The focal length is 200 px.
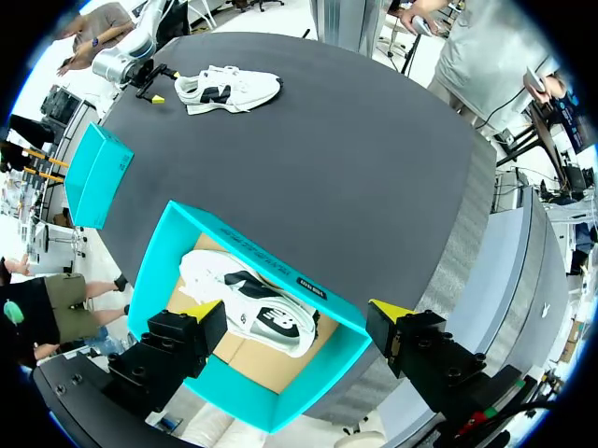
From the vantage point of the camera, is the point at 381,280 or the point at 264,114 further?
the point at 264,114

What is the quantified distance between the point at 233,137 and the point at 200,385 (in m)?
0.551

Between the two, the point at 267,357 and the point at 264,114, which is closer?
the point at 267,357

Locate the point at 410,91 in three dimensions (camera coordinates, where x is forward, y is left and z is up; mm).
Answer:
(403, -332, 405)

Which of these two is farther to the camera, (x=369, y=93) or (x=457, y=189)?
(x=369, y=93)

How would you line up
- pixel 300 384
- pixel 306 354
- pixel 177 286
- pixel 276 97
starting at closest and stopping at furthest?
1. pixel 300 384
2. pixel 306 354
3. pixel 177 286
4. pixel 276 97

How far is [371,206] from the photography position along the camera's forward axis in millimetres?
384

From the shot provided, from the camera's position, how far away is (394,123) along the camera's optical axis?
1.302ft

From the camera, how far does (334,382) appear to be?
0.741 feet

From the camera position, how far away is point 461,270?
13.89 inches

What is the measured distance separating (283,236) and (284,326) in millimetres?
173

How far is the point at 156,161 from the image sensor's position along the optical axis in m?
0.442

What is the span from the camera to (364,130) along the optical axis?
15.77 inches

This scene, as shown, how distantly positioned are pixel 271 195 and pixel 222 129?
22.9cm

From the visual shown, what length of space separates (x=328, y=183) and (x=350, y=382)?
0.459 m

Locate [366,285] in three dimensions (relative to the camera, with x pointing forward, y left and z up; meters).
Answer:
(0.371, -0.139, -0.114)

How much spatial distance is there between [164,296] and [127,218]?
286mm

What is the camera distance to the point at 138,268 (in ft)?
1.370

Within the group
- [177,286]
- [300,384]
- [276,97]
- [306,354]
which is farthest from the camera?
[276,97]

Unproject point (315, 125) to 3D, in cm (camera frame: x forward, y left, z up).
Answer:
(41.0, -4.1, 23.8)

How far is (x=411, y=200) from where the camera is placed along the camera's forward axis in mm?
378

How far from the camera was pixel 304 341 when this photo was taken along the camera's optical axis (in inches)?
10.44

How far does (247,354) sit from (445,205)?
22.46 inches
